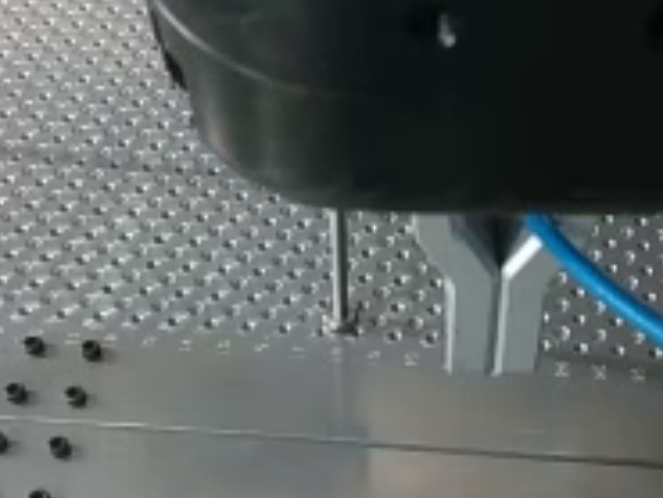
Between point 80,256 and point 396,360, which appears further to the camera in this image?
point 80,256

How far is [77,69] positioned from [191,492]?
0.346m

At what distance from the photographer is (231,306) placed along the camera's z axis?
60.1 cm

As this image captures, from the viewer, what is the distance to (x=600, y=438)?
53.5 centimetres

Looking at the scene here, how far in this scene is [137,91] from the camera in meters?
0.734

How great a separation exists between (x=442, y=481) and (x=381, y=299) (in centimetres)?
12.1

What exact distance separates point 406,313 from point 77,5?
0.368m

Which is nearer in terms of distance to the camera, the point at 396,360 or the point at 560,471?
the point at 560,471

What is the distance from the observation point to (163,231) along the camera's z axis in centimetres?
64.3

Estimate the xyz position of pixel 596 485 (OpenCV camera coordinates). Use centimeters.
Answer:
(12.8, 11.4, 51.7)

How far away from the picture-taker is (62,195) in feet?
2.184

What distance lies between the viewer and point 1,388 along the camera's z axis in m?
0.566

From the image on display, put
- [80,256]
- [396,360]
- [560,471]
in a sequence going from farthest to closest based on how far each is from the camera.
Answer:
1. [80,256]
2. [396,360]
3. [560,471]

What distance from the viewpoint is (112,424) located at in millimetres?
549

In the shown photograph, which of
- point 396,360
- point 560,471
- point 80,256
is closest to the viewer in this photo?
point 560,471

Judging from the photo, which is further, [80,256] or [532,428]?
[80,256]

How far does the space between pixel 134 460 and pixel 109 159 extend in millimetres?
224

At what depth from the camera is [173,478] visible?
52.6 centimetres

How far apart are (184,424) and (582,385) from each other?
0.671ft

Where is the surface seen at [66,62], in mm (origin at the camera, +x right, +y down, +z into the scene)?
(-178, -125, 755)

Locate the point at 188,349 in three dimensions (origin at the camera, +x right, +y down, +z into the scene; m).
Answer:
(-0.076, 0.053, 0.582)

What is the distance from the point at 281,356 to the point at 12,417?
0.448ft

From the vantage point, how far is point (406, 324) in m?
0.590
